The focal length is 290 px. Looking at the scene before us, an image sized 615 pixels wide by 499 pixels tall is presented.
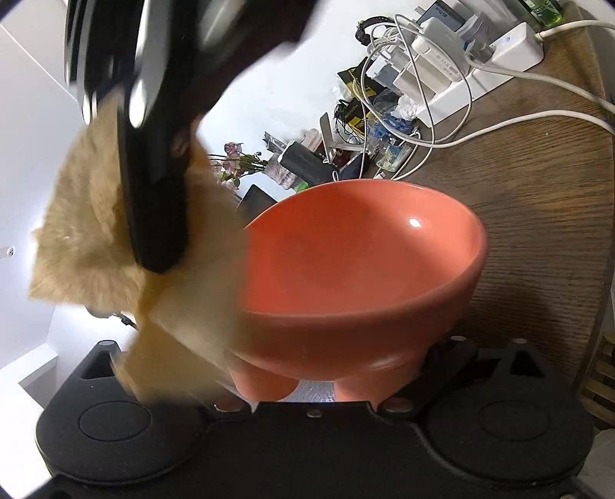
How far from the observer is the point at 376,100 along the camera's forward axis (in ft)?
1.602

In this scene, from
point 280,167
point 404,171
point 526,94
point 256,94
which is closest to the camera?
point 526,94

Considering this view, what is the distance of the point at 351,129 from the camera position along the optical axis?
652mm

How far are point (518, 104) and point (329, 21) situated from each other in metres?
0.455

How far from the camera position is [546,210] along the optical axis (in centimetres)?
12.2

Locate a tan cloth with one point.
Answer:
(92, 246)

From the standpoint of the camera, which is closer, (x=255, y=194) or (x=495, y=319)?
(x=495, y=319)

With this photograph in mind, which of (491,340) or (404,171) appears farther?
(404,171)

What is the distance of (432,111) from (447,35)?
0.119 metres

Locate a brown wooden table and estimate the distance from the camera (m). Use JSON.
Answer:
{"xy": [538, 200], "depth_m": 0.131}

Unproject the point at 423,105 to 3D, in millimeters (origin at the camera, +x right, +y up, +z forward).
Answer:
(155, 215, 346)

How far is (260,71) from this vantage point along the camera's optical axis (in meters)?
0.737

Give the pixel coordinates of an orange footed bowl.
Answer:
[361, 269]

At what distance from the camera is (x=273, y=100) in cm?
87.4

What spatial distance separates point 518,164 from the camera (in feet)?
0.528

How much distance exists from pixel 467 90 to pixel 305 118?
0.711 meters

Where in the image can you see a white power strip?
(520,53)

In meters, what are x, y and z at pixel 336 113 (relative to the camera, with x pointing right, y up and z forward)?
(0.050, 0.339, 0.616)

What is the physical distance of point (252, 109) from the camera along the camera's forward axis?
100.4 centimetres

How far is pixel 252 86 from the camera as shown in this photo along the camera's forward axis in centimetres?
83.9

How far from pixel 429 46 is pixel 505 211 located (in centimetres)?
23.0
